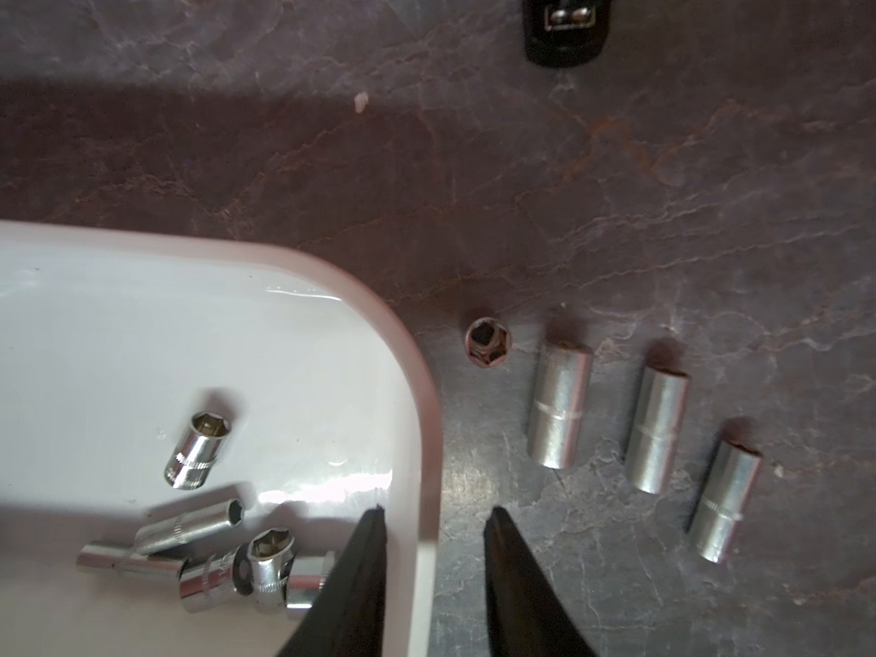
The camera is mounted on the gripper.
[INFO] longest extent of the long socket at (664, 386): 0.05 m
